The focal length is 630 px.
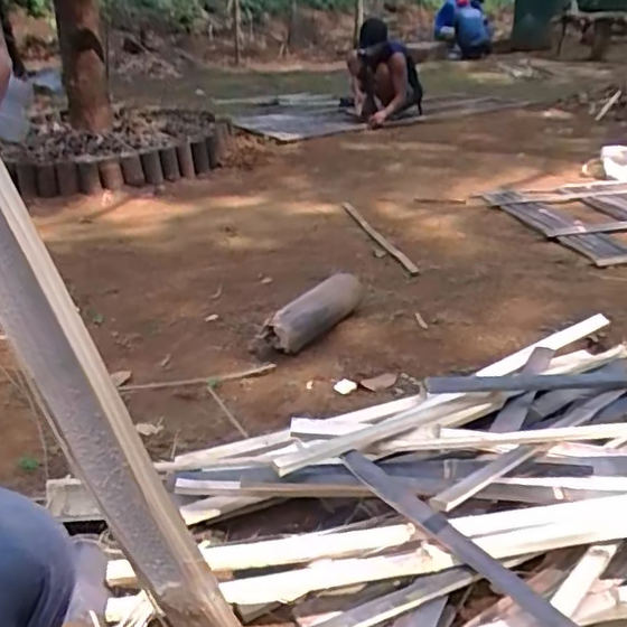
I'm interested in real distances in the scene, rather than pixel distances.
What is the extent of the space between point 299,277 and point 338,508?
1.001 meters

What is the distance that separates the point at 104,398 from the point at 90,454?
0.031 meters

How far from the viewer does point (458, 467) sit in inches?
38.34

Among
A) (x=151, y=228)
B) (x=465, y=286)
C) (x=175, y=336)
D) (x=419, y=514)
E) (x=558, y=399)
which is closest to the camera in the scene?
(x=419, y=514)

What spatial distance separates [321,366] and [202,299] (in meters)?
0.532

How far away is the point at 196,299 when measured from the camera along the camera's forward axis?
6.027 ft

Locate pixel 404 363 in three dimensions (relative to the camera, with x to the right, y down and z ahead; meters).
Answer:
(0.214, 0.117, 1.480)

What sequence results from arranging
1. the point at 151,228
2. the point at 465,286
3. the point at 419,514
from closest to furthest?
the point at 419,514
the point at 465,286
the point at 151,228

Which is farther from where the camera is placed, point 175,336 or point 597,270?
point 597,270

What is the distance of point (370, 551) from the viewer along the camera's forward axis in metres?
0.829

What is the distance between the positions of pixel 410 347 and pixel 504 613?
2.725 ft

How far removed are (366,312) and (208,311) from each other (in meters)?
0.443

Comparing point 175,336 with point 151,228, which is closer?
point 175,336

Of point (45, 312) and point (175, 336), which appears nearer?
point (45, 312)

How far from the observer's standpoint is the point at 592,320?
1.405 m

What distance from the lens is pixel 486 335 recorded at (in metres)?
1.563

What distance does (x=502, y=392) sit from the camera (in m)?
1.087

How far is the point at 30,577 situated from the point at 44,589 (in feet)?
0.043

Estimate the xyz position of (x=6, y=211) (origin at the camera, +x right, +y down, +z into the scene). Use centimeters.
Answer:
(-14.4, -4.8, 29.5)

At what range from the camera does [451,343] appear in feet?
5.047

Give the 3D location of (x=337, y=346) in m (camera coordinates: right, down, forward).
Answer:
(0.058, 0.079, 1.514)

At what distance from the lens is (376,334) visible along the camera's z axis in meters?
1.575

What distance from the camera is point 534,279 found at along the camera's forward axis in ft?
6.042
